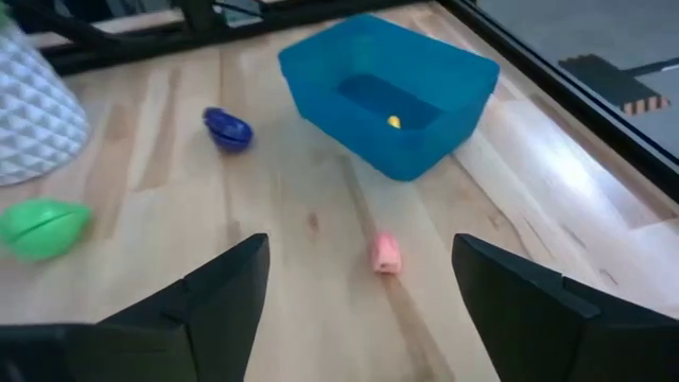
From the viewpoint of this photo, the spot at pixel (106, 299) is 10.2 inches away.
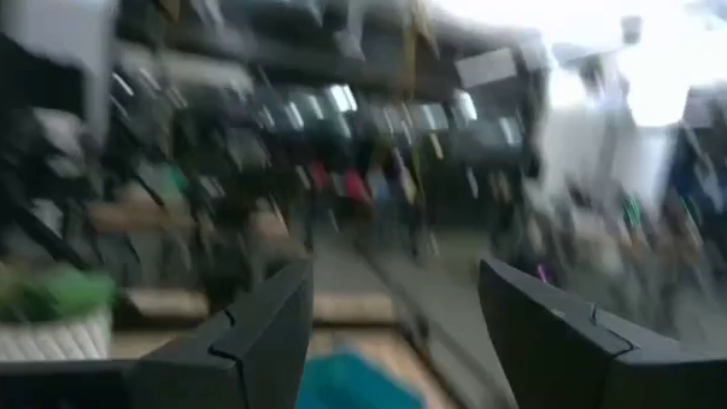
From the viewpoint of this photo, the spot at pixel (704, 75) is 133.3 inches away.
